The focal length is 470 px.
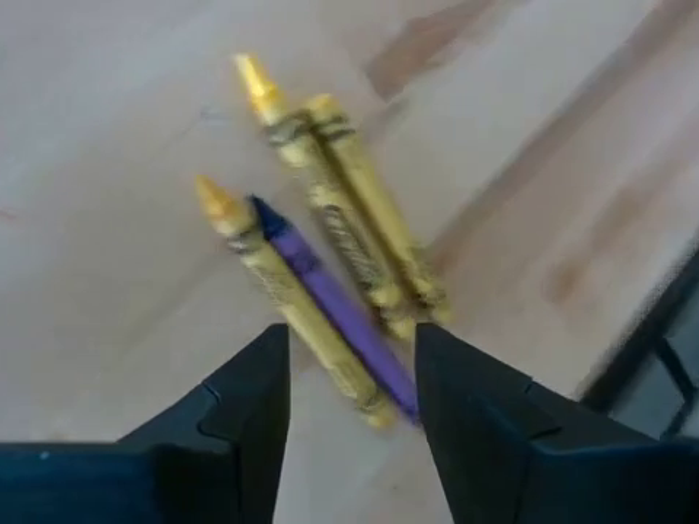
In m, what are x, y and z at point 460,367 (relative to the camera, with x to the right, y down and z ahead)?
(0.019, 0.018, 0.082)

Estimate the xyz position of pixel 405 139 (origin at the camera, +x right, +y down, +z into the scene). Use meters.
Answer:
(0.017, -0.038, 0.146)

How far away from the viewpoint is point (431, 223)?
0.503 ft

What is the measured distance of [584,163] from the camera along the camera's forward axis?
18.3 cm

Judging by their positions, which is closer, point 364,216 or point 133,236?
point 133,236

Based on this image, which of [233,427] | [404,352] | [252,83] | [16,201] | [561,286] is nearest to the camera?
[233,427]

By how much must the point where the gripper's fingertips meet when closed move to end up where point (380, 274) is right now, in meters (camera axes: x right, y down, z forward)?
(0.008, -0.016, 0.034)

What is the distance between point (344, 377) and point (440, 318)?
0.038 meters

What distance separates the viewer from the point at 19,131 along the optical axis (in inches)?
3.95

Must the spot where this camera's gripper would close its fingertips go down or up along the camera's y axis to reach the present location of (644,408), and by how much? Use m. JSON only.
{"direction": "down", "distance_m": 0.043}

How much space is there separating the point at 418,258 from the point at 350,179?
3.4 centimetres

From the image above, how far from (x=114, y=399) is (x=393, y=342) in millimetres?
82

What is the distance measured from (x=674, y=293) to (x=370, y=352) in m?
0.153

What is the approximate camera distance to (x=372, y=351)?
0.143 metres

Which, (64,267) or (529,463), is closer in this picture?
(529,463)

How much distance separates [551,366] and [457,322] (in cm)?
4.9

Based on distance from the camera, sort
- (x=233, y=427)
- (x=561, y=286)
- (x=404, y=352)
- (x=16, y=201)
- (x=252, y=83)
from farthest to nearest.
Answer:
(x=561, y=286) > (x=404, y=352) > (x=252, y=83) > (x=16, y=201) > (x=233, y=427)

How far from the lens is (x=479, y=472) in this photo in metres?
0.074

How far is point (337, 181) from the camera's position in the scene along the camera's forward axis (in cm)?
13.7

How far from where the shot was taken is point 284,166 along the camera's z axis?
12.9 cm

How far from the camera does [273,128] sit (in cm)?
12.5

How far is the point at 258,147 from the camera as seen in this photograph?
4.95 inches

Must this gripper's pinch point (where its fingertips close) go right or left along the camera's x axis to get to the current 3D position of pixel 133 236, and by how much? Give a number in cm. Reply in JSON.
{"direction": "left", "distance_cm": 5.5}

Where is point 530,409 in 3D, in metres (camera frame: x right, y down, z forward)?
(0.025, 0.021, 0.068)

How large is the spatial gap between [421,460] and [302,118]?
0.116 meters

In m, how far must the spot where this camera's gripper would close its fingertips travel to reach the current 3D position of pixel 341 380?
0.035

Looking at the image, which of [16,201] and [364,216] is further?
[364,216]
